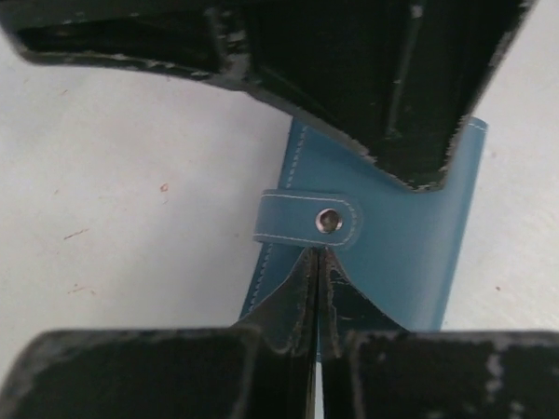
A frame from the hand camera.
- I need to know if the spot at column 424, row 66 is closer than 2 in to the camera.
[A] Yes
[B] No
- B
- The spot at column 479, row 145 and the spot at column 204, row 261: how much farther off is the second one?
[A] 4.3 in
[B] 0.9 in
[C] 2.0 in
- C
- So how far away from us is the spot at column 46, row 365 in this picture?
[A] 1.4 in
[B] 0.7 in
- A
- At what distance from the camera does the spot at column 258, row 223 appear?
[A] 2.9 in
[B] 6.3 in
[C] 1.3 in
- B
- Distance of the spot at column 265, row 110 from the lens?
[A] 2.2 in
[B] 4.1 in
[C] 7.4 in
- C
